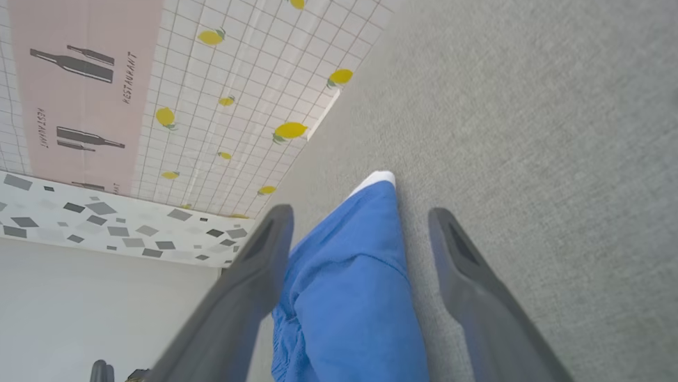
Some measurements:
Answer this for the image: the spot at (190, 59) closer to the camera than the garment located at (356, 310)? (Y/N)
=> N.
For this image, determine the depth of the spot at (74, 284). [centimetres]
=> That's 176.4 centimetres.
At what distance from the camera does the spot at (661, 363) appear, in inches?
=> The depth is 4.4 inches.
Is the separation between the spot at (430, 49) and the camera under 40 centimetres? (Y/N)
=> Y.
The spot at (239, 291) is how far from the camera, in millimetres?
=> I'd say 77 millimetres.
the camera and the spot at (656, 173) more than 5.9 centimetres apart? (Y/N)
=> Y.
